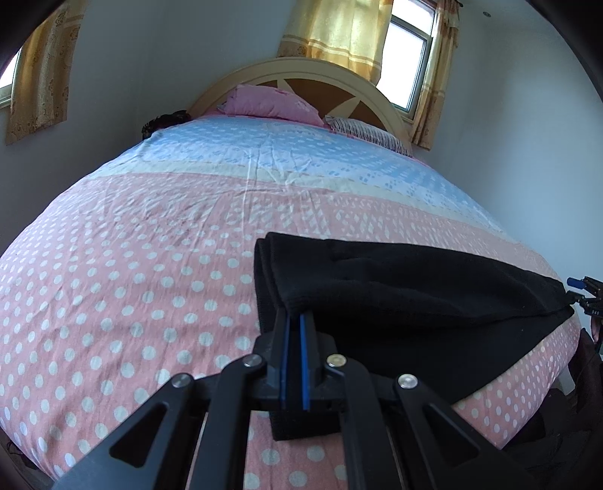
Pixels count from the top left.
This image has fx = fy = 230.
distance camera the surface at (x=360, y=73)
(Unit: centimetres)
The camera is 141.7cm from the surface at (x=360, y=73).

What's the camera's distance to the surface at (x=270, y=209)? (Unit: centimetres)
29.0cm from the camera.

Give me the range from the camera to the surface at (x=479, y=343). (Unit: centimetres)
Depth: 15.8cm.

